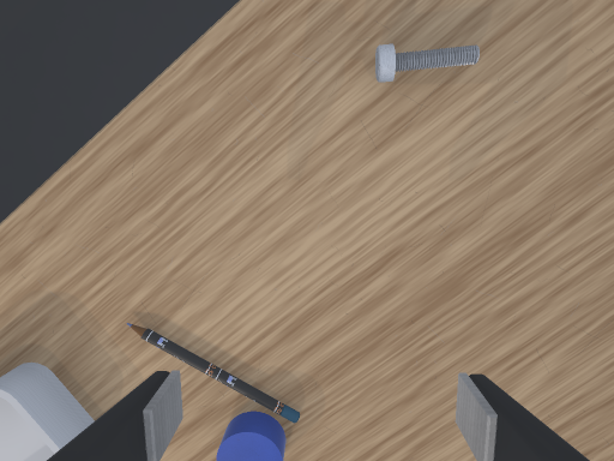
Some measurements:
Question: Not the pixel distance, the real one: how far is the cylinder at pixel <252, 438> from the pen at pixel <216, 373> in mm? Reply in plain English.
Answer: The distance is about 46 mm.

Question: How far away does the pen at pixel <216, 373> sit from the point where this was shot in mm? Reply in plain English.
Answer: I'd estimate 238 mm.

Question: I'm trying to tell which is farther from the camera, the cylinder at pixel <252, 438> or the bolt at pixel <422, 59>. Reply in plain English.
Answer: The cylinder is further away.

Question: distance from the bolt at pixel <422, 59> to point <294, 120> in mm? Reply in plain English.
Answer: Roughly 78 mm.

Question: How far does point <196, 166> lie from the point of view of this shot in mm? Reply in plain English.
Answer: The camera is 225 mm from point <196, 166>.

